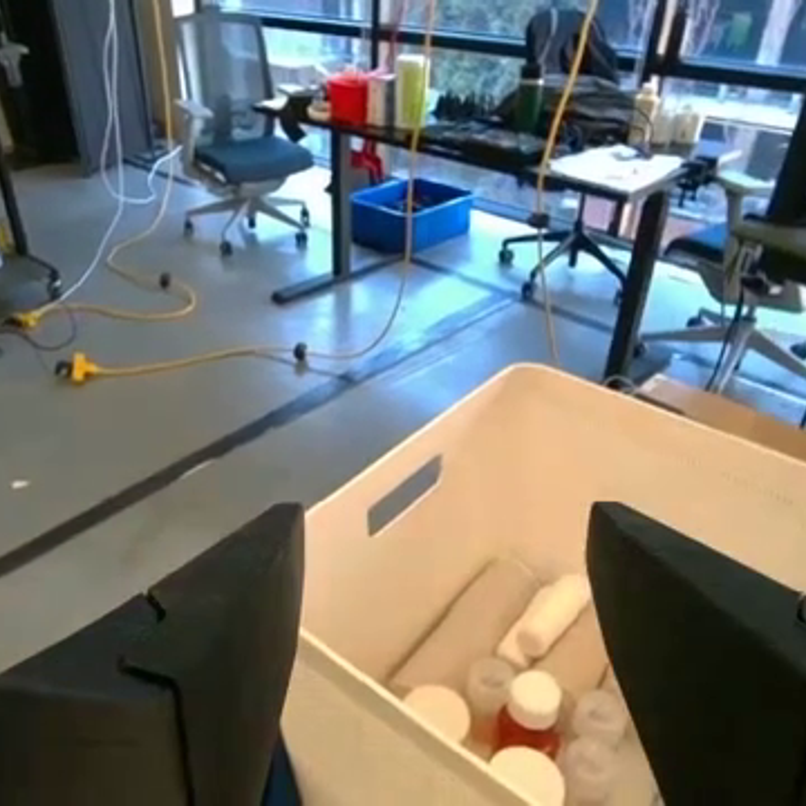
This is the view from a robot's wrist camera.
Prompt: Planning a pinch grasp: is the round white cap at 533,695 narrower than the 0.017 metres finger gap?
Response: No.

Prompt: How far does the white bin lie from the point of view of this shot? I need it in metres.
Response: 0.561 metres.

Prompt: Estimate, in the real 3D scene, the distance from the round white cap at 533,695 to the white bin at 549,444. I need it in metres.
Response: 0.191 metres.

